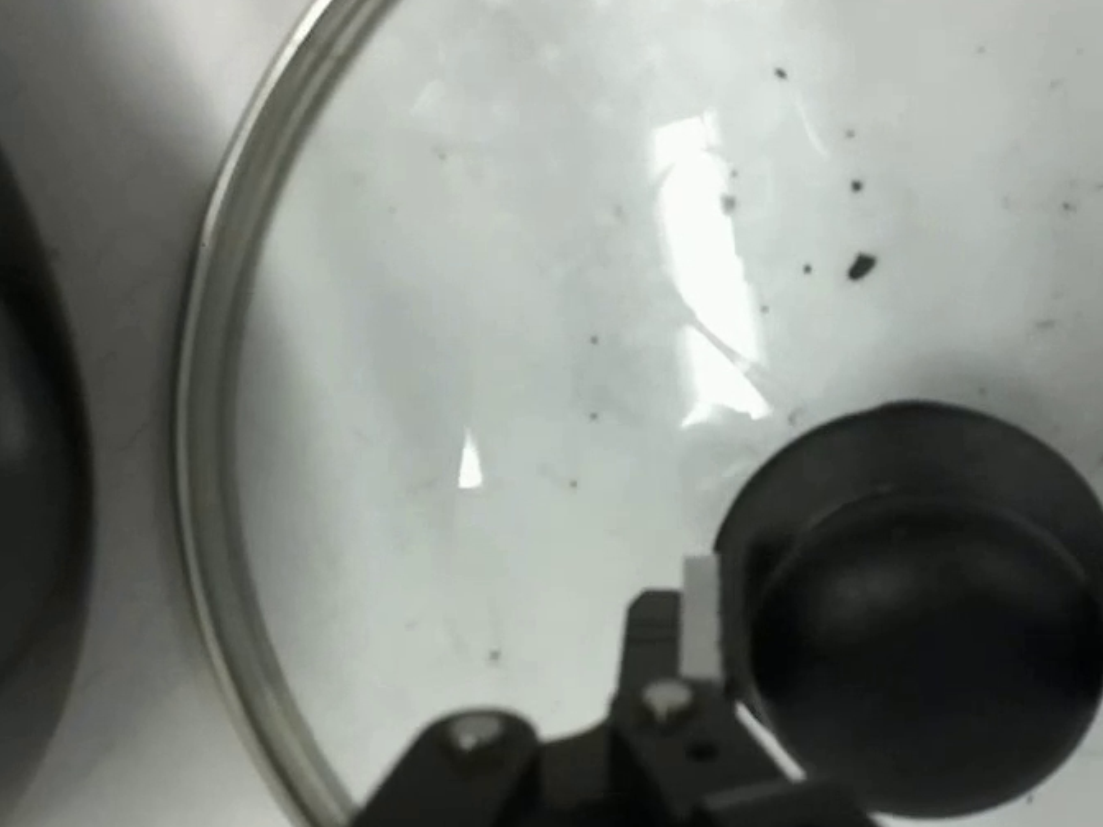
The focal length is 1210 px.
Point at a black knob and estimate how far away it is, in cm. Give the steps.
Pixel: (929, 689)
Opposite edges: (901, 401), (946, 818)
Size in pixels = √((946 - 901)² + (818 - 401)²) = 419 px
Physical size ≈ 5.8 cm
Distance from the camera = focal length · physical size / size in pixels = 1210 · 5.8 / 419 = 16.7 cm
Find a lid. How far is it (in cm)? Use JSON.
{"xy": [480, 262], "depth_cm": 19.9}
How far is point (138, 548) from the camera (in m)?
0.222
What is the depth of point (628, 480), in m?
0.209
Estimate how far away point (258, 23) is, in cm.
19.0
